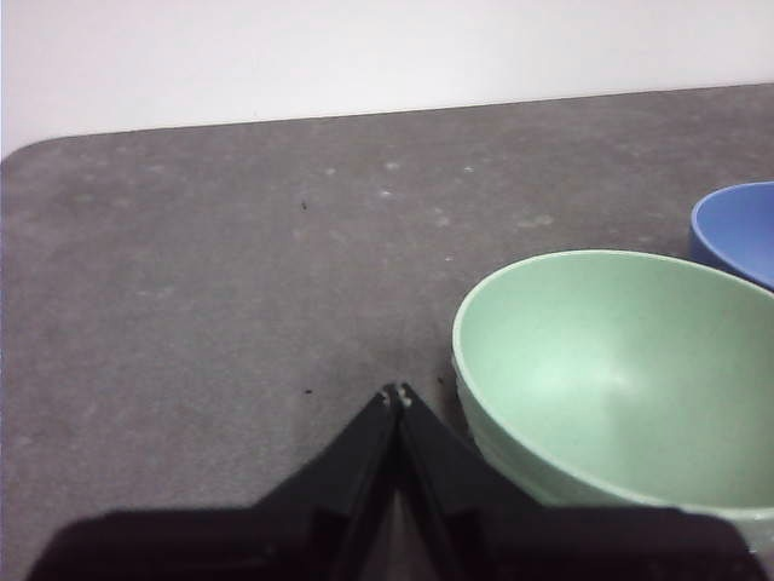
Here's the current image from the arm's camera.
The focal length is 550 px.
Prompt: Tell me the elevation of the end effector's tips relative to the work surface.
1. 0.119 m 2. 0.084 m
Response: 1

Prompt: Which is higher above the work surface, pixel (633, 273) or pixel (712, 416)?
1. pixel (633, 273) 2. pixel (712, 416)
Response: 1

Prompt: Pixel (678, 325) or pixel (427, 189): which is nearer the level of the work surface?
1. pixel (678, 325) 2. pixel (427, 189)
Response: 2

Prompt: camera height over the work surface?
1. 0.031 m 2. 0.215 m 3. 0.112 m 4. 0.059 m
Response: 2

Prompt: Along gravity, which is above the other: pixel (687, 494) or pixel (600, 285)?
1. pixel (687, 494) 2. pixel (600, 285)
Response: 2

